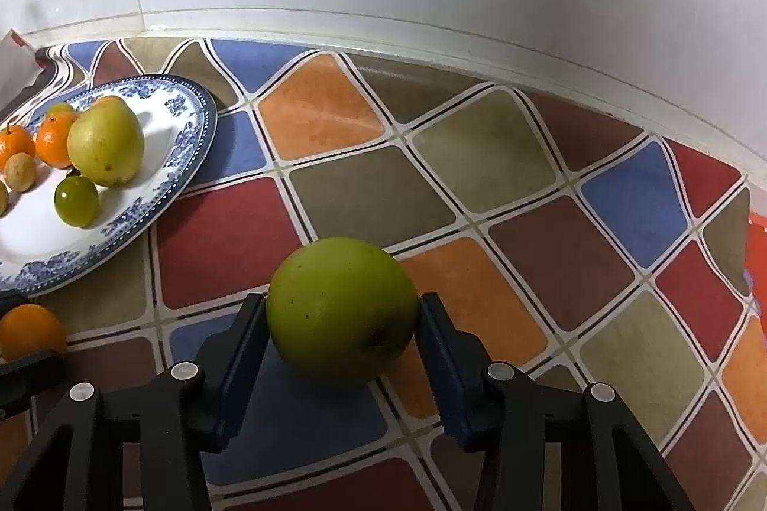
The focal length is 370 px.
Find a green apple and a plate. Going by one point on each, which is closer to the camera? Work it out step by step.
Green apple: at (342, 317), depth ≈ 9.6 cm
Plate: at (195, 116), depth ≈ 22.0 cm
Compare the depths: 9.6 < 22.0
Answer: green apple
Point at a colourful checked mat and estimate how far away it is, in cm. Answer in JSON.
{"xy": [455, 150], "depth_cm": 20.4}
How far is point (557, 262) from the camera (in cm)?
15.7
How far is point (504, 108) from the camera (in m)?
0.19
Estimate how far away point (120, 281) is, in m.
0.15
